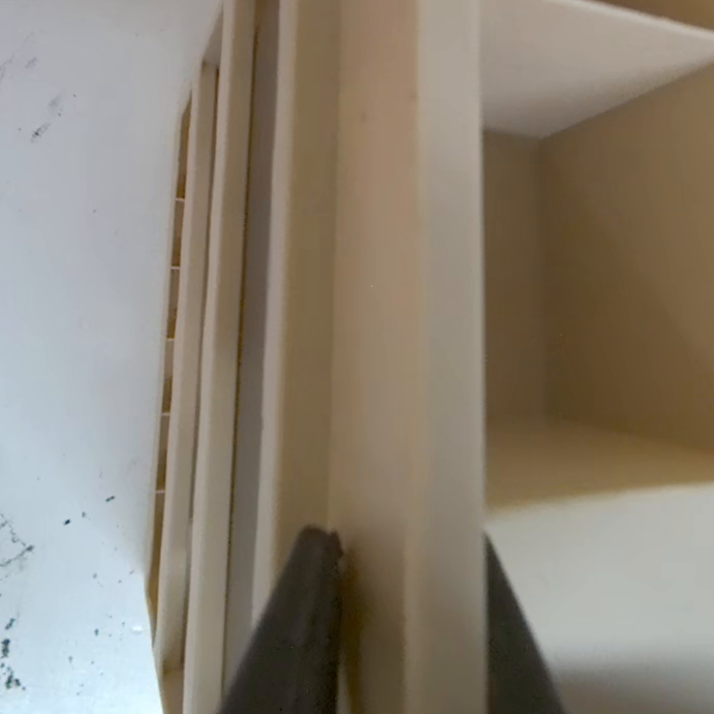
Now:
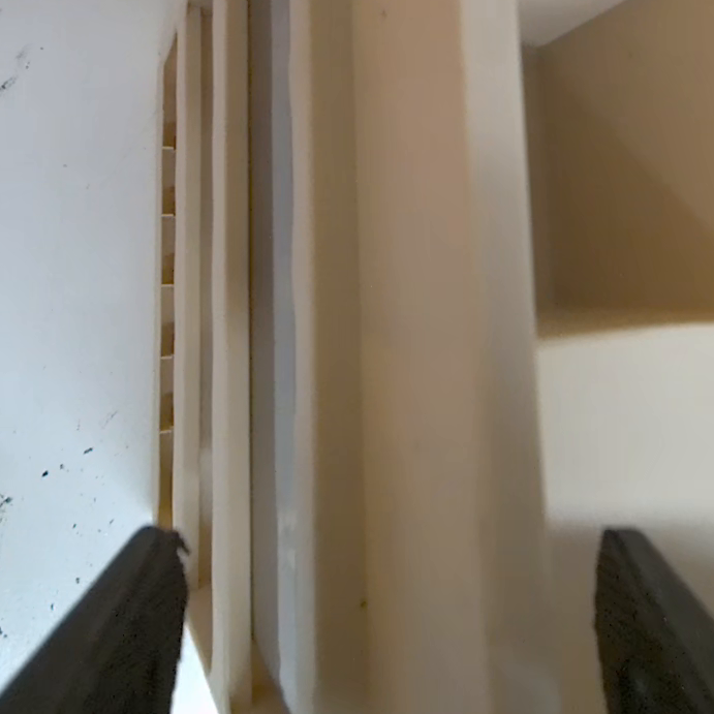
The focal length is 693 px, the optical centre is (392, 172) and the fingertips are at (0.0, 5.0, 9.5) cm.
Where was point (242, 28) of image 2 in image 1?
[245, 97]
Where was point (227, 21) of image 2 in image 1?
[231, 88]
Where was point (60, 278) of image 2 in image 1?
[83, 324]
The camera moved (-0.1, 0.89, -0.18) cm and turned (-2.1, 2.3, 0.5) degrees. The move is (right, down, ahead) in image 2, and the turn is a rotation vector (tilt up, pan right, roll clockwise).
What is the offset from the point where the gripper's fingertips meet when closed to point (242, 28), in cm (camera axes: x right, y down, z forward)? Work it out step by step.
Same point in image 1: (245, 97)
Lens distortion: small, but non-square pixels can throw off triangulation
Depth by eye ≈ 17.3 cm
Right of the camera ≈ -3.8 cm
Down from the camera ≈ -3.4 cm
From the fingertips = (right, down, depth) - fingertips = (-3.8, -3.4, 17.3) - (0.0, 5.0, 9.5) = (-3.8, -8.4, 7.8) cm
Between the fingers? no
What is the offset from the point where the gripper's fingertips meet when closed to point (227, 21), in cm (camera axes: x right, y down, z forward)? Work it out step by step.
Same point in image 1: (231, 88)
Lens distortion: small, but non-square pixels can throw off triangulation
Depth by eye ≈ 17.3 cm
Right of the camera ≈ -4.1 cm
Down from the camera ≈ -3.6 cm
From the fingertips = (right, down, depth) - fingertips = (-4.1, -3.6, 17.3) - (0.0, 5.0, 9.5) = (-4.1, -8.6, 7.8) cm
Between the fingers? no
